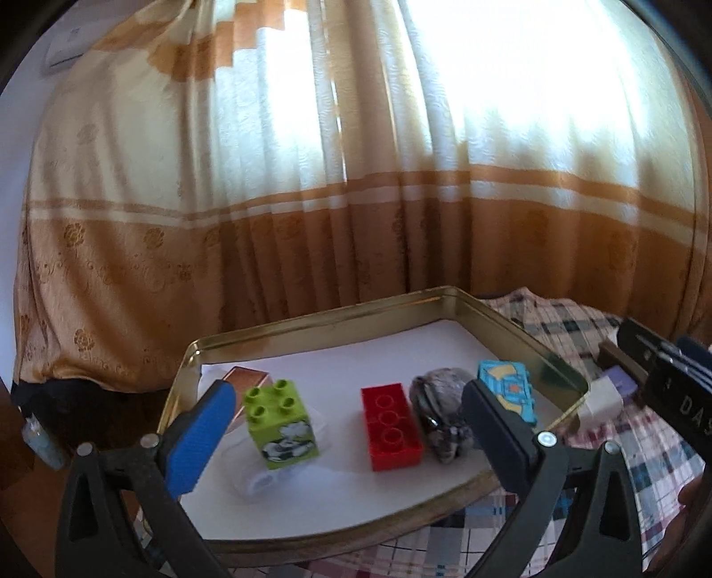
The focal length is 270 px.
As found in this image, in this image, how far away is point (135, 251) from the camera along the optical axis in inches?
27.32

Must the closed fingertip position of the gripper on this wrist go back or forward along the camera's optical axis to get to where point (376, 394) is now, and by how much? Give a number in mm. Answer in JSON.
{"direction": "forward", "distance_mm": 61}

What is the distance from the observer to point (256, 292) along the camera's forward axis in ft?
3.629

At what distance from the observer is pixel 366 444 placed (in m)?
0.172

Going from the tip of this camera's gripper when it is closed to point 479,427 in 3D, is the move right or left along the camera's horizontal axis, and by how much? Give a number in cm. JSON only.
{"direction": "right", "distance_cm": 4.9}

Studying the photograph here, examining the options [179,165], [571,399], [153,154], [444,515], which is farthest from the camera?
[179,165]

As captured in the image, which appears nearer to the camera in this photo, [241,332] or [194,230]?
[241,332]

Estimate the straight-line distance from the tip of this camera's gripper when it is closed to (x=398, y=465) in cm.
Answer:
7.3

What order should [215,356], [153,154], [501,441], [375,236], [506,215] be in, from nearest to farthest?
[501,441]
[215,356]
[506,215]
[375,236]
[153,154]

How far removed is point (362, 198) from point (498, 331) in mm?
462

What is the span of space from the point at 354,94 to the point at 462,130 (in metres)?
0.249

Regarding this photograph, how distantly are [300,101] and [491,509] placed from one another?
0.890m

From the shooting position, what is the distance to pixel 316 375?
24.0 cm

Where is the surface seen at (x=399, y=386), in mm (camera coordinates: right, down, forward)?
(38, 60, 191)

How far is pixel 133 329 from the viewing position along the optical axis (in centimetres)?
70.5

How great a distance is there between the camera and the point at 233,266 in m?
1.082

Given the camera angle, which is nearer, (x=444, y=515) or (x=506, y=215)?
(x=444, y=515)

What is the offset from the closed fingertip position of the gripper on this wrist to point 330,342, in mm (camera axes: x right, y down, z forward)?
(-17, 3, 144)

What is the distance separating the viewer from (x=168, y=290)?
84.0 cm

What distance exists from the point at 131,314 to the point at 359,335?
845mm

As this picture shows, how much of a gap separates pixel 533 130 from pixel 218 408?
0.591 metres

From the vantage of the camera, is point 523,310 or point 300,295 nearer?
point 523,310

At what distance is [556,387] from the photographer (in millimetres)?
160

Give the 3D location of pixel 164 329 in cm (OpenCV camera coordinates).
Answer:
(-66.7, 9.0, 82.8)

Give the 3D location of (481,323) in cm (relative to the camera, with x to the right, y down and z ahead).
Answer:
(13.5, 1.8, 25.1)

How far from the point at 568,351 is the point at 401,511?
0.263m

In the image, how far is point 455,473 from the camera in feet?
0.455
